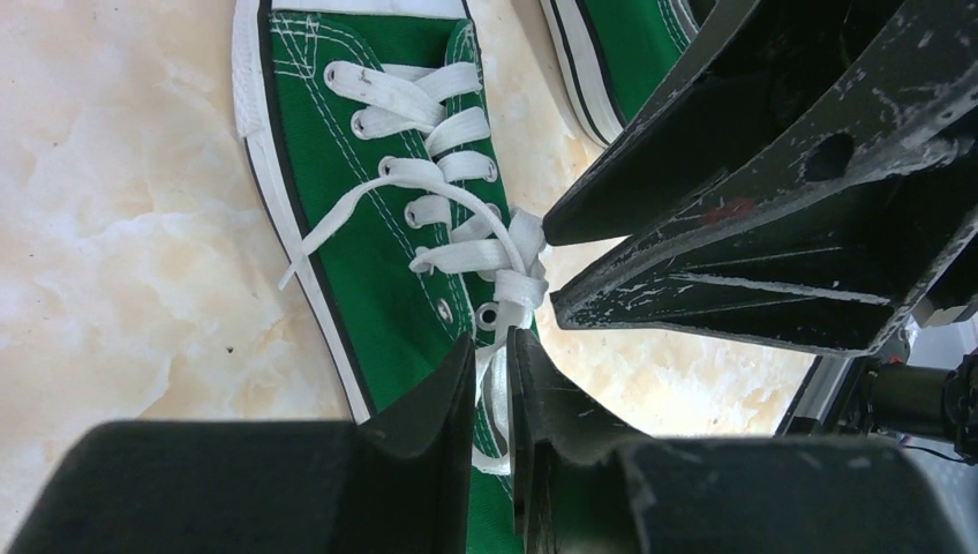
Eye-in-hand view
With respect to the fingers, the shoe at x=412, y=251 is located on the left.
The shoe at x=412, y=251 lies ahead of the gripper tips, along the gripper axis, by 33 mm.
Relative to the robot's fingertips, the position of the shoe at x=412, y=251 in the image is higher.
